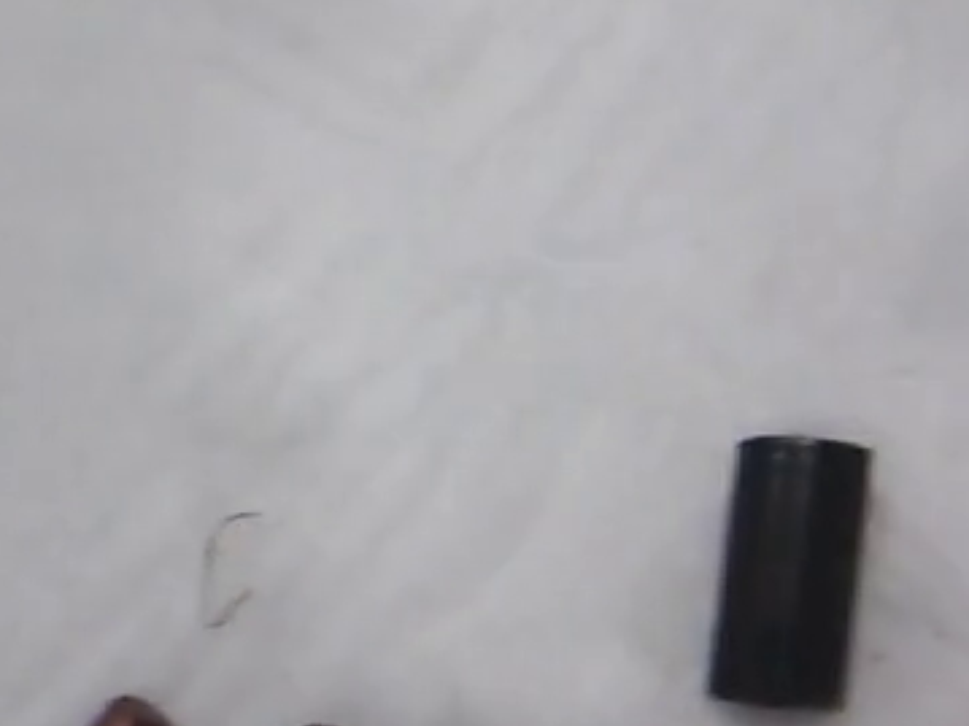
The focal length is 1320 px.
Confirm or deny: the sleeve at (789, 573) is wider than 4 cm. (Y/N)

N.

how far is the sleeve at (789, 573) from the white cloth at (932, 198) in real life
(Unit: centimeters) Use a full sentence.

Measured point to point, the white cloth at (932, 198) and the sleeve at (789, 573) are 5 cm apart.

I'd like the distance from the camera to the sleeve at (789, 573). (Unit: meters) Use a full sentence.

In camera coordinates, the sleeve at (789, 573) has a depth of 0.17 m.

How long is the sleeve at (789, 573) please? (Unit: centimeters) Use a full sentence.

Along its longest axis, the sleeve at (789, 573) measures 3 cm.

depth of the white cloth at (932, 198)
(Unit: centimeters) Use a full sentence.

From the viewpoint of this photo, the white cloth at (932, 198) is 18 cm away.

